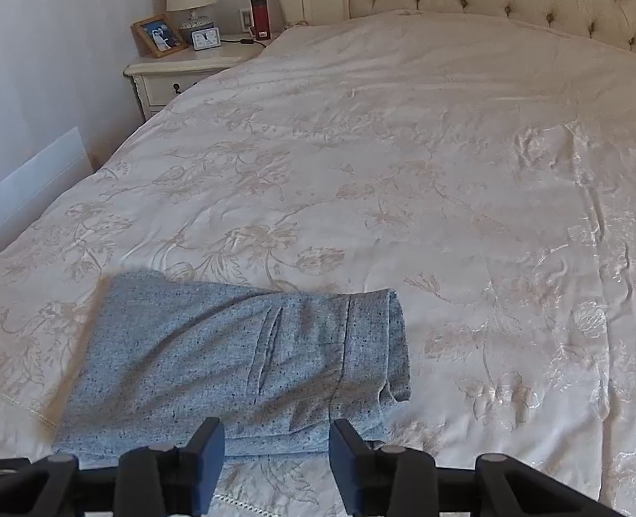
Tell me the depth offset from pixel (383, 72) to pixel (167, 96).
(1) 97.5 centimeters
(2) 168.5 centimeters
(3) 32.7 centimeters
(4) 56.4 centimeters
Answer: 4
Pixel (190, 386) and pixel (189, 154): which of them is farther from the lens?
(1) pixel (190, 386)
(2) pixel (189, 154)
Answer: 2
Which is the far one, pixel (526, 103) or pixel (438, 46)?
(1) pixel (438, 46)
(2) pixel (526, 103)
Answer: 1
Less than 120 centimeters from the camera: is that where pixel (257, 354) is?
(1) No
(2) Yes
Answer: 2
